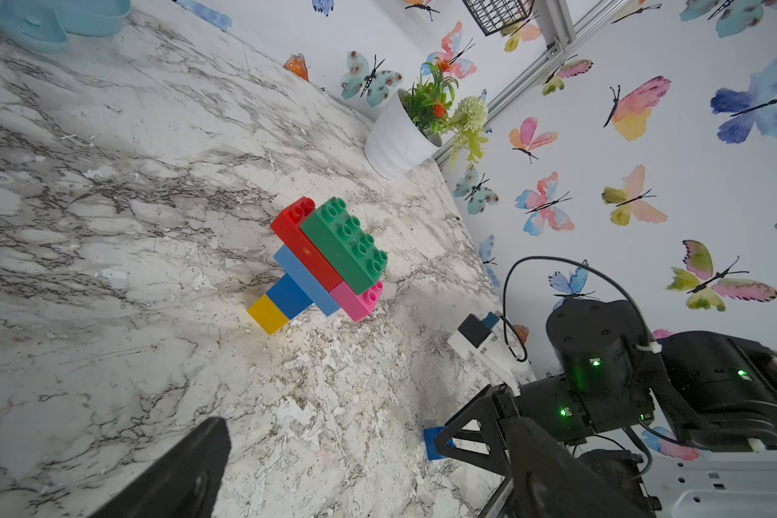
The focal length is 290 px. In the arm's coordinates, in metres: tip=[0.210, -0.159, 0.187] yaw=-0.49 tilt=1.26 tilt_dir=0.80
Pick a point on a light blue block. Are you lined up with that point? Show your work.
Light blue block: pixel (297, 271)
Going straight down, the gripper lands at: (194, 477)
Offset right in the image ≈ 0.005 m
Offset up in the image ≈ 0.115 m
Image right, in the arm's axes = (cos(yaw), sin(yaw)) = (cos(-0.49), sin(-0.49)) = (0.882, -0.471)
Image up, in the arm's axes = (-sin(yaw), cos(yaw)) = (0.471, 0.882)
Move = offset right × image right + offset up × image up = 0.005 × (0.882, -0.471) + 0.115 × (0.471, 0.882) = (0.059, 0.099) m
Target = tip + move = (0.210, -0.159) + (0.059, 0.099) = (0.269, -0.060) m
Length of the move = √(0.059² + 0.099²) = 0.115 m
Lined up (within 0.02 m)? 0.115 ≥ 0.02, so no
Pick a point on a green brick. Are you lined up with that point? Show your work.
Green brick: pixel (331, 228)
Going straight down, the gripper lands at: (194, 477)
Offset right in the image ≈ 0.003 m
Offset up in the image ≈ 0.122 m
Image right, in the arm's axes = (cos(yaw), sin(yaw)) = (cos(-0.49), sin(-0.49)) = (0.882, -0.471)
Image up, in the arm's axes = (-sin(yaw), cos(yaw)) = (0.471, 0.882)
Move = offset right × image right + offset up × image up = 0.003 × (0.882, -0.471) + 0.122 × (0.471, 0.882) = (0.060, 0.106) m
Target = tip + move = (0.210, -0.159) + (0.060, 0.106) = (0.270, -0.053) m
Length of the move = √(0.060² + 0.106²) = 0.122 m
Lined up (within 0.02 m)? 0.122 ≥ 0.02, so no
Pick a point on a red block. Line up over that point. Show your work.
Red block: pixel (294, 215)
Going straight down, the gripper lands at: (194, 477)
Offset right in the image ≈ -0.017 m (measured in the arm's xy plane; from this camera angle, the point appears right of the landing spot)
Offset up in the image ≈ 0.135 m
Image right, in the arm's axes = (cos(yaw), sin(yaw)) = (cos(-0.49), sin(-0.49)) = (0.882, -0.471)
Image up, in the arm's axes = (-sin(yaw), cos(yaw)) = (0.471, 0.882)
Move = offset right × image right + offset up × image up = -0.017 × (0.882, -0.471) + 0.135 × (0.471, 0.882) = (0.049, 0.127) m
Target = tip + move = (0.210, -0.159) + (0.049, 0.127) = (0.259, -0.032) m
Length of the move = √(0.049² + 0.127²) = 0.136 m
Lined up to begin with (within 0.02 m)? 0.136 ≥ 0.02, so no
